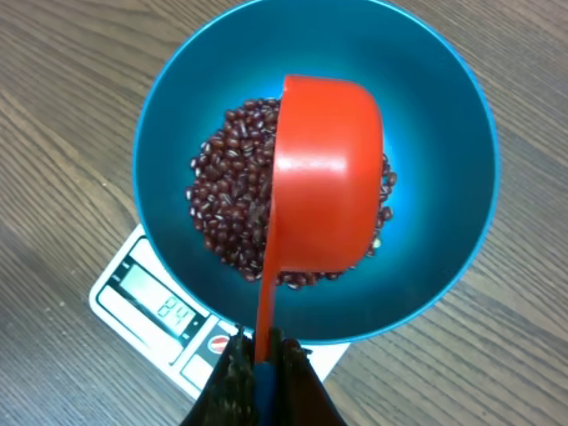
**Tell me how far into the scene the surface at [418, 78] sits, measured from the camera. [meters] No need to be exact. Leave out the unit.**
0.21

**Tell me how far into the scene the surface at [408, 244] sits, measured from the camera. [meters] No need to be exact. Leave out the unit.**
0.23

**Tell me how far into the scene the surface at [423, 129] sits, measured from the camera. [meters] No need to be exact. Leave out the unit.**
0.23

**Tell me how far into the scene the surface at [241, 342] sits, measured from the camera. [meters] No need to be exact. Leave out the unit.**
0.08

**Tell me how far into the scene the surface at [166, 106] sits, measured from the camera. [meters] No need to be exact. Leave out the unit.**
0.20

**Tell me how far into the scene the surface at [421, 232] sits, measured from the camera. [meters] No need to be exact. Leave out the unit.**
0.22

